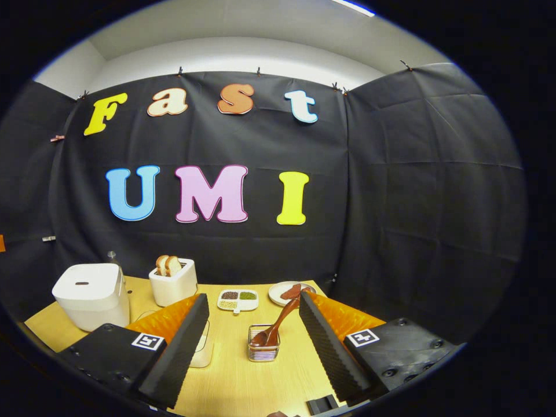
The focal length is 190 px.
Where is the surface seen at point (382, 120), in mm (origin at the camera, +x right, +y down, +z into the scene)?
(651, -591, 865)

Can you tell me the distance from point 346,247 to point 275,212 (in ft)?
1.694

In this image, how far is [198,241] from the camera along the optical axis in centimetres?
83.8

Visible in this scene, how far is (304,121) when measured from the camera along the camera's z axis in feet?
3.399

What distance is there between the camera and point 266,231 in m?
0.951

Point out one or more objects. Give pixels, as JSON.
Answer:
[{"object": "wire chopstick holder", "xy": [263, 346]}]

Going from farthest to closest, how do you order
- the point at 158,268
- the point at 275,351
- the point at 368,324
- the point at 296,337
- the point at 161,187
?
1. the point at 161,187
2. the point at 158,268
3. the point at 296,337
4. the point at 275,351
5. the point at 368,324

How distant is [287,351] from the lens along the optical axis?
1.206 feet

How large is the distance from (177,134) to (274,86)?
0.709 meters

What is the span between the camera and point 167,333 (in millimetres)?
64

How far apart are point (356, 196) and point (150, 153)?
1.180 m

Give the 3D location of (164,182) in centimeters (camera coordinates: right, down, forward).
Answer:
(-54.5, -15.1, 76.7)

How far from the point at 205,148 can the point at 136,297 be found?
86.3cm

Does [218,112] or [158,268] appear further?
[218,112]

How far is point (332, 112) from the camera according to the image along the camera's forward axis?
1100 mm

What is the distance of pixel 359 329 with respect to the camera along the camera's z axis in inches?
2.99

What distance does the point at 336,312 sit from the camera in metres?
0.100

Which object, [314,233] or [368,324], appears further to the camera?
[314,233]
